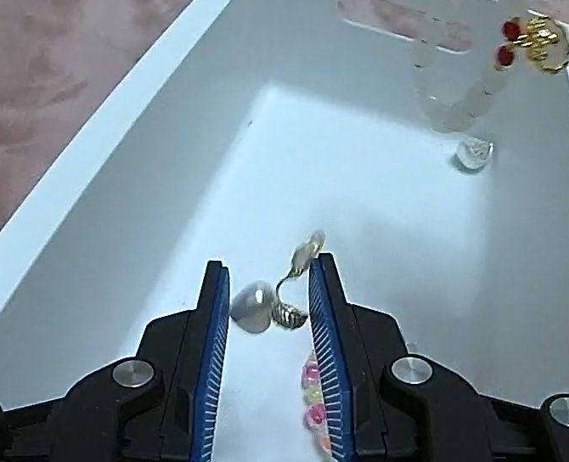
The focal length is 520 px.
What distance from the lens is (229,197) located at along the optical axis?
0.892 ft

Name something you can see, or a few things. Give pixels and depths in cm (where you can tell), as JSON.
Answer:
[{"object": "pearl earring", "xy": [256, 305]}, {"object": "white tray", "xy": [87, 154], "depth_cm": 14.7}]

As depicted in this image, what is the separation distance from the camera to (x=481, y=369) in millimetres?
222

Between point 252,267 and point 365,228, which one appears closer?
point 252,267

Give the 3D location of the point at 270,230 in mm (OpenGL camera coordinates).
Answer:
(-7, 0, -262)

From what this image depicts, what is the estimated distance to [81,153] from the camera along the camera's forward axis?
5.76 inches

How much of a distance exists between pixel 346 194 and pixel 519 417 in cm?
21.0

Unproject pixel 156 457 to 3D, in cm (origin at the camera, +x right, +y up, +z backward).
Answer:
(-1.8, -3.4, -7.0)

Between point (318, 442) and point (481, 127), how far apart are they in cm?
20.9

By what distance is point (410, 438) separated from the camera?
74 millimetres

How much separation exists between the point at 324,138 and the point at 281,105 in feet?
0.12

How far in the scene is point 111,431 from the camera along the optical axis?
7.0 cm

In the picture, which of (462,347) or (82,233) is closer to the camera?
(82,233)

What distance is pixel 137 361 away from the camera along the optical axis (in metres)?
0.09

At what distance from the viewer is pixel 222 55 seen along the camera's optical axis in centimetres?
22.2

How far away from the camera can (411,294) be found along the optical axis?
0.25m

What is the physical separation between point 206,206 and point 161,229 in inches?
1.95

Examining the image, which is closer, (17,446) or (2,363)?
(17,446)
